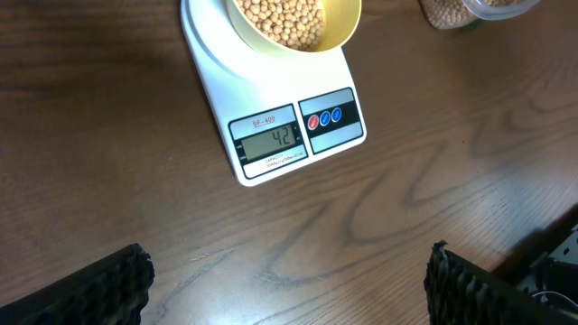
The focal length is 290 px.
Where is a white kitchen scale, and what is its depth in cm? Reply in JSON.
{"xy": [284, 100], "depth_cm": 28.2}
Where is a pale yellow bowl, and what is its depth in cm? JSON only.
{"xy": [338, 18], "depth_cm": 26.9}
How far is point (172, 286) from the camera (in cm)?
24.8
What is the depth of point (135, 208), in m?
0.243
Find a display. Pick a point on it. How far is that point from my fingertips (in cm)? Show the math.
Where the fingertips would meet: at (288, 266), depth ~ 9.5 cm
Display: at (275, 139), depth ~ 27.9 cm
Ahead = object depth - fingertip depth = 27.9 - 9.5 = 18.4 cm
Right of the fingertips ~ -1.4 cm
Down from the fingertips ~ -5.5 cm
Distance = sqrt(ahead**2 + right**2 + down**2) = sqrt(18.4**2 + (-1.4)**2 + (-5.5)**2) = 19.3 cm
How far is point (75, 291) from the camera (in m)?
0.065
